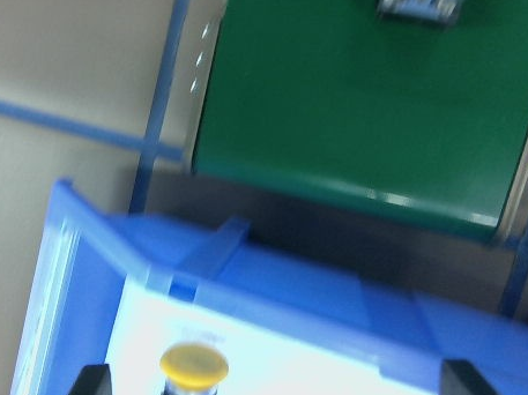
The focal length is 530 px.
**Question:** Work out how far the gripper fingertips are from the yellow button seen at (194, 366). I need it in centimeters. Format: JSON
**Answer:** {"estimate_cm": 16.6}

